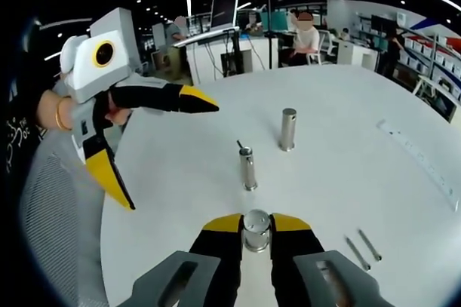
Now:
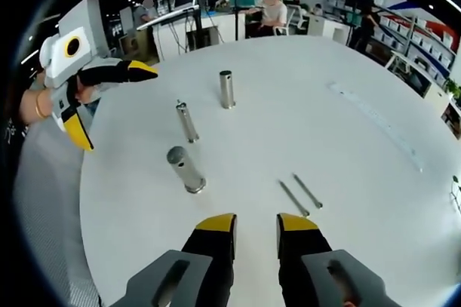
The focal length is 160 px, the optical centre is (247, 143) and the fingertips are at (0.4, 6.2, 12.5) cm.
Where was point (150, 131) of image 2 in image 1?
[196, 168]
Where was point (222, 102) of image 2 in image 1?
[281, 143]
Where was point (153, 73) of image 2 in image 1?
[213, 105]
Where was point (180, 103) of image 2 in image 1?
[246, 149]
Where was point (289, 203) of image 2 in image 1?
[353, 257]
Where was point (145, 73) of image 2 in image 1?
[202, 103]
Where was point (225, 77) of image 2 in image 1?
[290, 117]
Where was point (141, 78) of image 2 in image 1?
[196, 108]
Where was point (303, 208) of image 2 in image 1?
[365, 262]
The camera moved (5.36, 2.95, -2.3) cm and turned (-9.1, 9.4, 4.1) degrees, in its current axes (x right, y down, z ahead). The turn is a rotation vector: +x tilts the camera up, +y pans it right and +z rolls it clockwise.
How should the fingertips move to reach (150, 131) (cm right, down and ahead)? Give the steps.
Same point in image 1: (196, 168)
Lens distortion: too large to triangulate
Depth by eye ≈ 24.1 cm
Right of the camera ≈ -16.9 cm
Down from the camera ≈ -2.0 cm
From the fingertips = (right, down, depth) - fingertips = (-16.9, -2.0, 24.1) - (0.4, 6.2, 12.5) = (-17.3, -8.2, 11.6) cm
If I closed now, would that point be between the fingertips? no
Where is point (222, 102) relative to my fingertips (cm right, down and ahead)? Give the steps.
Same point in image 1: (281, 143)
Lens distortion: small
With the camera's turn undone = (281, 143) rotated by (9.1, -9.4, -4.1) degrees = (254, 116)
Shift in x = 254 - 222 = 32 px
Pixels from centre = 254 - 247 = 7 px
Depth = (focal length * move right - pixels from centre * move ahead) / shift = (160 * 5.36 - 7 * (-2.3)) / 32 = (857.6 - (-16.1)) / 32 = 873.7 / 32 = 27.3 cm
Right of the camera ≈ -4.4 cm
Down from the camera ≈ -7.2 cm
From the fingertips = (right, down, depth) - fingertips = (-4.4, -7.2, 27.3) - (0.4, 6.2, 12.5) = (-4.8, -13.4, 14.8) cm
If I closed now, would that point be between the fingertips? no
